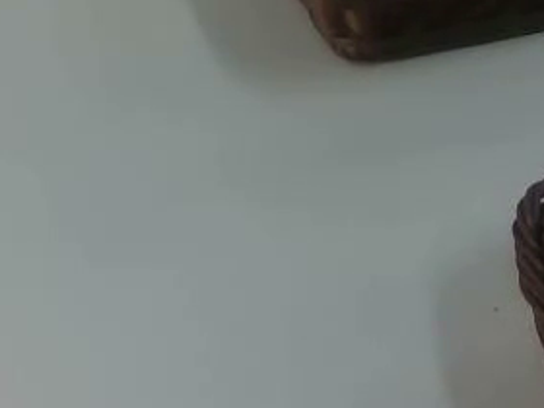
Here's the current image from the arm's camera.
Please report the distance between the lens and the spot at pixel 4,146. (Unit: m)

The spot at pixel 4,146 has a depth from the camera of 0.549 meters.

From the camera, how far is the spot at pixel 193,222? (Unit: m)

The spot at pixel 193,222 sits 0.517 meters from the camera.

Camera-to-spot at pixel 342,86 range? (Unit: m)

The estimated depth of the spot at pixel 342,86 from the camera is 0.572 meters.

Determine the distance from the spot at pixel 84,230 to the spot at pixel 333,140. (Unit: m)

The actual distance between the spot at pixel 84,230 and the spot at pixel 333,140 is close to 0.122 meters.

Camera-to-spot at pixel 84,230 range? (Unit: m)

The spot at pixel 84,230 has a depth from the camera of 0.515 meters.

